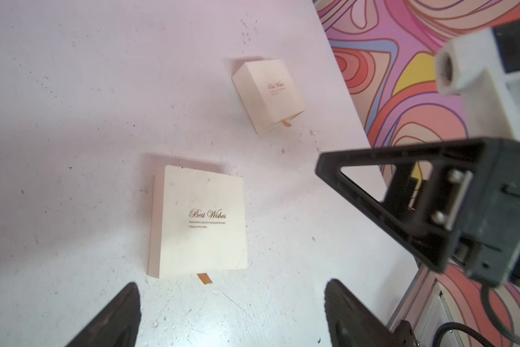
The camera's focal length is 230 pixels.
lateral delta fingertips to the box at pixel (198, 240)
Give it in inches. Format: JSON Use signs: + is right.

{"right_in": -1.2}

7.6 inches forward along the gripper axis — would that still leave it short of the box at pixel (198, 240)? Format: JSON

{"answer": false}

